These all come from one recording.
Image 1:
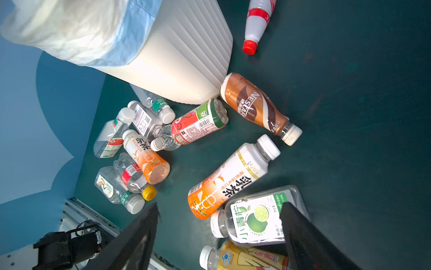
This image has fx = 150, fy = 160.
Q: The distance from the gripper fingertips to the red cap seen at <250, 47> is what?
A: 32.0 cm
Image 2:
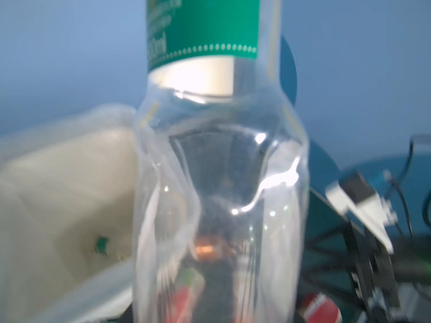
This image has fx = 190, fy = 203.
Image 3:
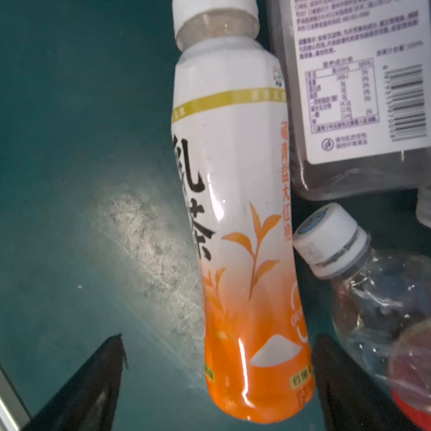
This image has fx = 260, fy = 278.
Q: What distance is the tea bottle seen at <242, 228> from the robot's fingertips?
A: 4.5 cm
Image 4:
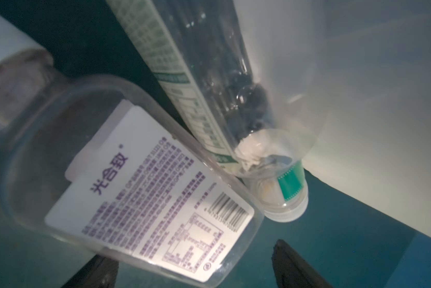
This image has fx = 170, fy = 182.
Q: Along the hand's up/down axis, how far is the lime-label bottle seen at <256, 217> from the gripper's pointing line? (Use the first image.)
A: Down: 14.2 cm
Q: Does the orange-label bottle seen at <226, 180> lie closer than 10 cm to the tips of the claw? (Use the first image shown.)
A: Nope
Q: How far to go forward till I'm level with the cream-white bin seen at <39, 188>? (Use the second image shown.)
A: 19.3 cm
